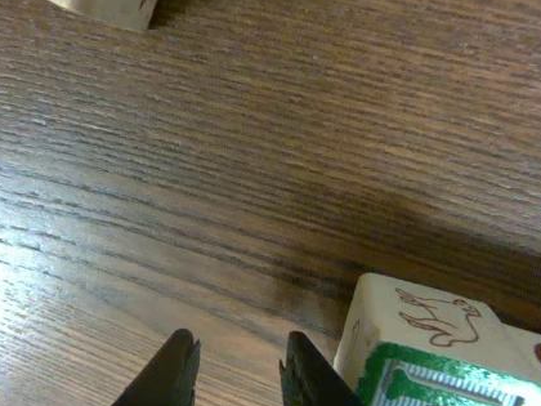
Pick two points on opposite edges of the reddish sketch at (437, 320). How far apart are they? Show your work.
Actual span ≈ 1.5 cm
Edges: (399, 314), (473, 326)
Span in the image = √((473 − 399)² + (326 − 314)²) = 75 px
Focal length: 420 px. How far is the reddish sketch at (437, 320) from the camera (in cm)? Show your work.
Distance from the camera = focal length × actual span ÷ span in the image = 420 × 1.5 ÷ 75 = 8.4 cm
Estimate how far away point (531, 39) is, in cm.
8.2
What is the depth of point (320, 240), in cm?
10.0
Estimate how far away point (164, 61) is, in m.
0.099
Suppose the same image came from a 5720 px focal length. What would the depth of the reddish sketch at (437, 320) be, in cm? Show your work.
Distance from the camera = focal length × actual span ÷ span in the image = 5720 × 1.5 ÷ 75 = 114.4 cm
